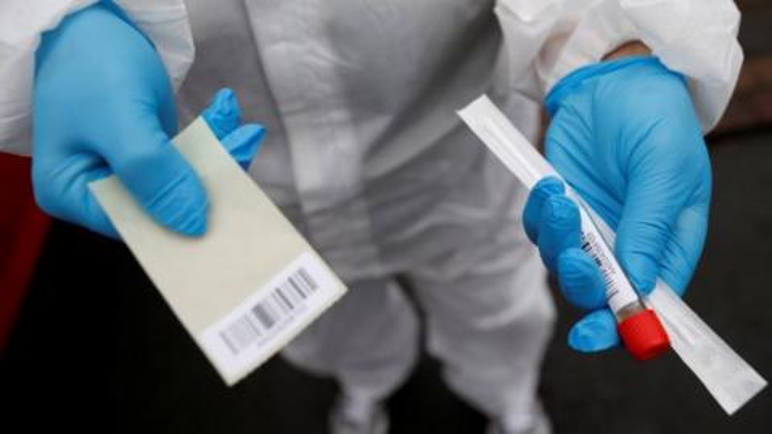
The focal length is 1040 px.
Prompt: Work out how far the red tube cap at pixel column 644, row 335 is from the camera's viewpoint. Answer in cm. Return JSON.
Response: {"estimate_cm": 47.0}

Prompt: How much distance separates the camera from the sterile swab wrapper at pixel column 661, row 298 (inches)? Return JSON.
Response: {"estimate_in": 19.7}

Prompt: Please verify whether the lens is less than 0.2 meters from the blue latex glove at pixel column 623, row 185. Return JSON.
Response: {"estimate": false}

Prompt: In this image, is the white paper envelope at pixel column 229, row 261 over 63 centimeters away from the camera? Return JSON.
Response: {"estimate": false}

